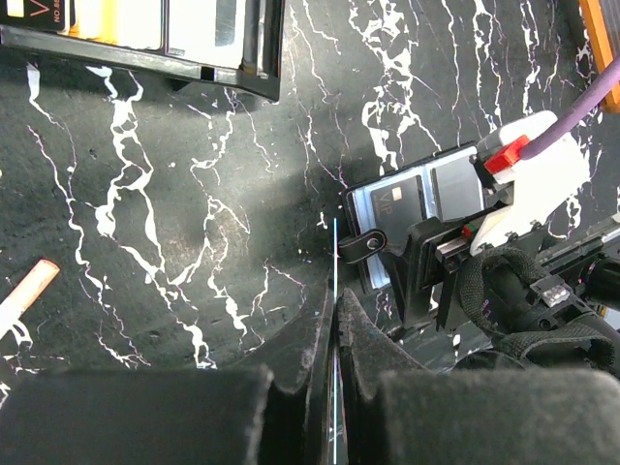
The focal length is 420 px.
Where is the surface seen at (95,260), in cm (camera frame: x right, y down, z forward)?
(-14.4, 1.9, 29.3)

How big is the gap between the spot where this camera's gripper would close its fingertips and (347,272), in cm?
22.9

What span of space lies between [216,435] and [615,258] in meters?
0.614

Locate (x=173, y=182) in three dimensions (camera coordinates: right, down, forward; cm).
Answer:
(-9.5, -3.5, 30.2)

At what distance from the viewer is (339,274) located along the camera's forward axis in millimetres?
372

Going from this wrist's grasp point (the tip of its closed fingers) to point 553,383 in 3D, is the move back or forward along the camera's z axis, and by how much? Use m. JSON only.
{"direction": "back", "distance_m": 0.118}

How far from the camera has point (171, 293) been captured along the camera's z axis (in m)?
0.318

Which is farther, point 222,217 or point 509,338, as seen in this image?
point 222,217

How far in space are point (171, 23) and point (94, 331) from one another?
21.2cm

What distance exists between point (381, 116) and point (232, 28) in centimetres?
14.1

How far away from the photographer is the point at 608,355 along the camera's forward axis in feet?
0.680

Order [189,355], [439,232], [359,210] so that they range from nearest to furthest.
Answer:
[439,232] < [189,355] < [359,210]

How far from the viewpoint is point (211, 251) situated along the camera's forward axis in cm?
32.3

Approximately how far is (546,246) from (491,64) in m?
0.223

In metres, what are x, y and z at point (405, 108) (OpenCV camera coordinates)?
(0.084, -0.109, 0.363)

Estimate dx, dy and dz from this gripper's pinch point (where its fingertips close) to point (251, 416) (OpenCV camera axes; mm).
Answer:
(-13, -5, -116)

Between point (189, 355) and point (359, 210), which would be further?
point (359, 210)

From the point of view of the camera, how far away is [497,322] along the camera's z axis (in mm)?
248

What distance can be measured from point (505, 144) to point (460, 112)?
0.639 feet

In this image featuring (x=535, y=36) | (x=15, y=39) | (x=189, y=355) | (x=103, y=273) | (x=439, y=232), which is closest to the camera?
(x=15, y=39)

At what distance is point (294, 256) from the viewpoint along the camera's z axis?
35.1 cm

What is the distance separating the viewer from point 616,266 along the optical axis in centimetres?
47.7

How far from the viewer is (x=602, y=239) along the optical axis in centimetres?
51.7

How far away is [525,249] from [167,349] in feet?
0.879

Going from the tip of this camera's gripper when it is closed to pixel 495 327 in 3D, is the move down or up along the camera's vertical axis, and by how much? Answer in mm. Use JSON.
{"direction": "down", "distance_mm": 39}

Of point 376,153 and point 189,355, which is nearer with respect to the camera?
point 189,355

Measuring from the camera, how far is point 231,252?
329 millimetres
